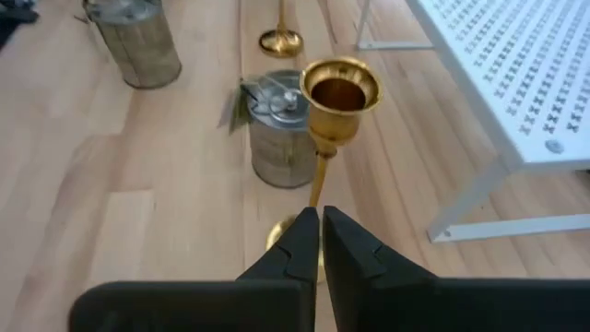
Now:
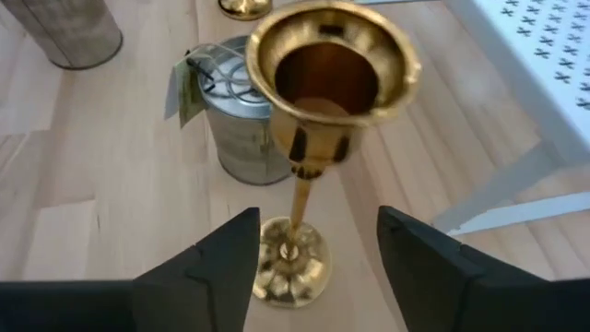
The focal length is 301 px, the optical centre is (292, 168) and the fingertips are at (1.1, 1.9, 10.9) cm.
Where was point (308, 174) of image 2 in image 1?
[325, 153]
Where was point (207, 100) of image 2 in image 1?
[252, 114]
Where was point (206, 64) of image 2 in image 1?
[254, 89]
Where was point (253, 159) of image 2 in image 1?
[282, 163]
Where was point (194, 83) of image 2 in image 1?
[244, 102]
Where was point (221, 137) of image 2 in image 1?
[259, 145]
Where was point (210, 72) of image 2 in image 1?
[256, 95]
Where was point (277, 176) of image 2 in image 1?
[299, 181]
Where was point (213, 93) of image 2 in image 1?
[256, 111]
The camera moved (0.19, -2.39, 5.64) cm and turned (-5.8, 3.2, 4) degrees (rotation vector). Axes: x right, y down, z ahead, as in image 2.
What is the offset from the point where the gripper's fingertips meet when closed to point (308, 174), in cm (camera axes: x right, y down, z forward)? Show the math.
Same point in image 1: (325, 153)
Lens distortion: small
With the camera's turn undone = (325, 153) rotated by (5.8, -3.2, -4) degrees = (306, 121)
Shift in y = 121 - 174 = -53 px
Pixels from centre = 121 - 168 = -47 px
Depth = (focal length * move down - pixels from centre * move ahead) / shift = (301 * (-2.39) - (-47) * 5.64) / (-53) = (-719.39 - (-265.08)) / (-53) = -454.31 / (-53) = 8.6 cm
Right of the camera = (x - centre x) * depth / focal length = (308 - 292) * 8.6 / 301 = 0.5 cm
Down from the camera = (y - centre y) * depth / focal length = (174 - 168) * 8.6 / 301 = 0.2 cm
Offset = (right, down, depth) - fingertips = (0.5, 0.2, 8.6) - (1.1, 1.9, 10.9) = (-0.6, -1.7, -2.3) cm
Between the fingers? no
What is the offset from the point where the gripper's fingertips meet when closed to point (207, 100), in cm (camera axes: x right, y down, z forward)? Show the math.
Same point in image 1: (252, 114)
Lens distortion: small
With the camera's turn undone = (252, 114) rotated by (5.8, -3.2, -4) degrees = (229, 85)
Shift in x = 229 - 207 = 22 px
Pixels from centre = 229 - 292 = -63 px
Depth = (focal length * move right - pixels from centre * move ahead) / shift = (301 * 0.19 - (-63) * 5.64) / 22 = (57.19 - (-355.32)) / 22 = 412.51 / 22 = 18.8 cm
Right of the camera = (x - centre x) * depth / focal length = (207 - 292) * 18.8 / 301 = -5.3 cm
Down from the camera = (y - centre y) * depth / focal length = (100 - 168) * 18.8 / 301 = -4.2 cm
Offset = (right, down, depth) - fingertips = (-5.3, -4.2, 18.8) - (1.1, 1.9, 10.9) = (-6.4, -6.1, 7.9) cm
Between the fingers? no
